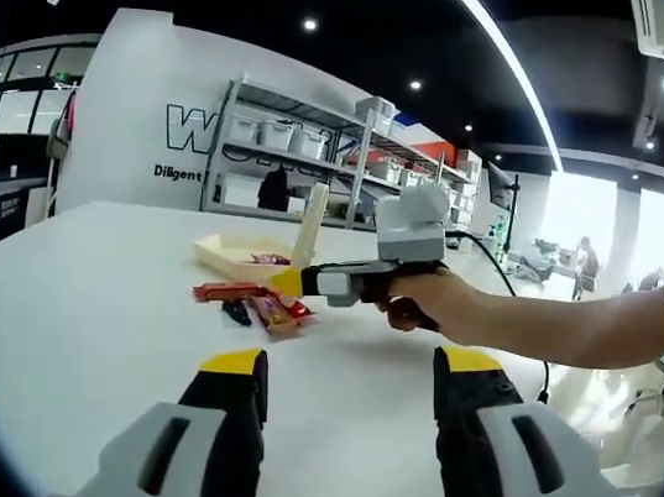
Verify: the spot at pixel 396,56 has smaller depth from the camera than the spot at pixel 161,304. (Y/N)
N
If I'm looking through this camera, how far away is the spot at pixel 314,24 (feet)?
6.5
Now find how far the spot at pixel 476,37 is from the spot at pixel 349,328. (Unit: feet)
9.8
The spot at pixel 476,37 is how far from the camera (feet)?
5.5
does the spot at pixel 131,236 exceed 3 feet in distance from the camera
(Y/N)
N
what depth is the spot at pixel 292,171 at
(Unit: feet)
9.3
